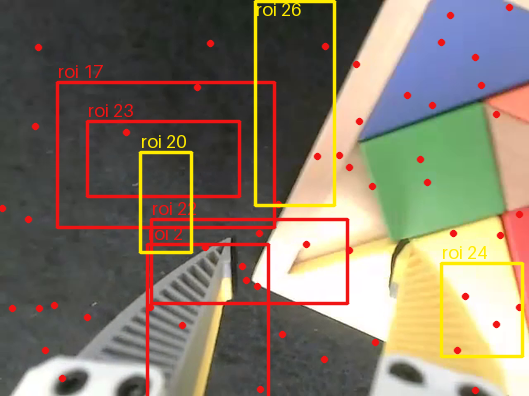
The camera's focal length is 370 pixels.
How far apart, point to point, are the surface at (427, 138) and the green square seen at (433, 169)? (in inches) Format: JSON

{"result_in": 0.4}

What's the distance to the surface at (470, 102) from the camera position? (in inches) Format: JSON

{"result_in": 4.5}

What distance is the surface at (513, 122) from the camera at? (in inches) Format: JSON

{"result_in": 4.4}

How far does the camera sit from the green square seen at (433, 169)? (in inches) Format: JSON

{"result_in": 4.7}

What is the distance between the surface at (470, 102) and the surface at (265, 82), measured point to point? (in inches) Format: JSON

{"result_in": 2.4}

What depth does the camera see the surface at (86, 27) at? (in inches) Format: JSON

{"result_in": 5.0}

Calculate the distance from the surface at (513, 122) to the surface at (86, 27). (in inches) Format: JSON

{"result_in": 5.4}

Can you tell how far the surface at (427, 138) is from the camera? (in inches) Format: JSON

{"result_in": 4.6}

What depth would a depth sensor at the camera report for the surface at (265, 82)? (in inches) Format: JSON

{"result_in": 4.7}

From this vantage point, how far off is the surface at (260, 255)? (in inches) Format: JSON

{"result_in": 5.6}

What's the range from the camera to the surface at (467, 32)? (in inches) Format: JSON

{"result_in": 4.2}

